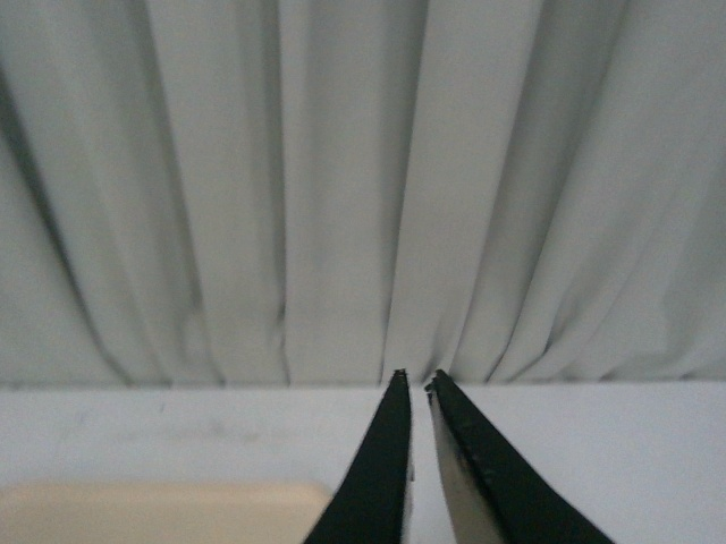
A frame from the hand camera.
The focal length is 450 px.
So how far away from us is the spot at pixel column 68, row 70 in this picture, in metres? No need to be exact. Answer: Around 0.28 m
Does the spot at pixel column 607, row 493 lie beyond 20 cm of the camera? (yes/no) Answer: Yes
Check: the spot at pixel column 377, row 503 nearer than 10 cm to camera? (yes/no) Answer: Yes
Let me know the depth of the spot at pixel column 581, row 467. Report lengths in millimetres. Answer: Around 414 mm
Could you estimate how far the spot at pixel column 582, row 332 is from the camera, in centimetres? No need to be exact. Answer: Around 43 cm
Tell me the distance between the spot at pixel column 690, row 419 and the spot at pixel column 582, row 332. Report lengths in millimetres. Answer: Around 164 mm
